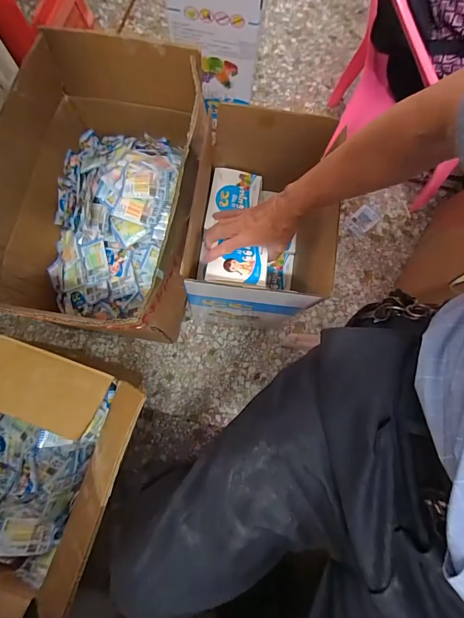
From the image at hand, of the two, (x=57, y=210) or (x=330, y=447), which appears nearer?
(x=330, y=447)

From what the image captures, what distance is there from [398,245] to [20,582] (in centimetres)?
117.0

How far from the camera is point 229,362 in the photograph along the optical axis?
94.9cm

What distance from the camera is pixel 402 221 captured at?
105.5 centimetres

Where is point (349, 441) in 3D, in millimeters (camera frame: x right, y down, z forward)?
(121, 135, 372)

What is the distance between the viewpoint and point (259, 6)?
2.367 ft

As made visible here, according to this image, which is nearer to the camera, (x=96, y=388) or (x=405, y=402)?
(x=405, y=402)

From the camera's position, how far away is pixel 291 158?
2.140 ft

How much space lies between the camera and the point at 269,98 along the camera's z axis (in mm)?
1126

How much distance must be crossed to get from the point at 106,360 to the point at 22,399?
322mm

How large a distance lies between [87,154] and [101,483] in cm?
77.5

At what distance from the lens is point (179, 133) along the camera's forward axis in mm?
854

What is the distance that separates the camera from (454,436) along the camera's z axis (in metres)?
0.27

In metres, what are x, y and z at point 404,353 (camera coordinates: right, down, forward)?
(0.178, 0.044, 0.366)

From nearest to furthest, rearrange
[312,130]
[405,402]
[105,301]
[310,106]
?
[405,402] < [312,130] < [105,301] < [310,106]

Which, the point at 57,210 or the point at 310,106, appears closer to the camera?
the point at 57,210

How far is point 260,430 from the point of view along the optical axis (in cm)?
39.6

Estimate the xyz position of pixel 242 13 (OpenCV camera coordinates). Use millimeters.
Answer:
(24, -670, 736)

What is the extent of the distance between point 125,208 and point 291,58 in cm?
92.5

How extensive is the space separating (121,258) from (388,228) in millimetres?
794

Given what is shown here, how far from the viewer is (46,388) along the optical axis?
62.6cm

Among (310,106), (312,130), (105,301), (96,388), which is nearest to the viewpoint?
(312,130)

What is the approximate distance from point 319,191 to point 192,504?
0.41 metres
